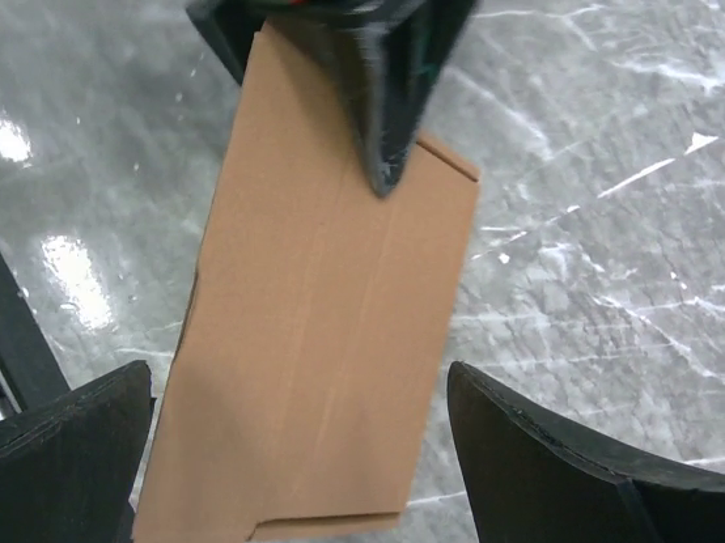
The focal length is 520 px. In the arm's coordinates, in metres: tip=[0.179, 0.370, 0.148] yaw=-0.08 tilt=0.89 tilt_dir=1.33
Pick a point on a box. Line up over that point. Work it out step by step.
Box: at (301, 385)
Going straight down, the gripper lands at: (279, 359)
Error right in the picture ~ 0.010 m
Error up in the picture ~ -0.011 m
Picture right, in the arm's axes = (cos(yaw), sin(yaw)) = (cos(-0.08), sin(-0.08)) = (0.997, -0.080)
Picture up, in the arm's axes = (-sin(yaw), cos(yaw)) = (0.080, 0.997)
Move = error right * picture right + error up * picture up = 0.010 * (0.997, -0.080) + (-0.011) * (0.080, 0.997) = (0.009, -0.012) m
Target = tip + move = (0.179, 0.370) + (0.009, -0.012) = (0.188, 0.358) m
Length of the move = sqrt(0.009**2 + (-0.012)**2) = 0.015 m
Lined up already (within 0.02 m)? 0.015 < 0.02, so yes
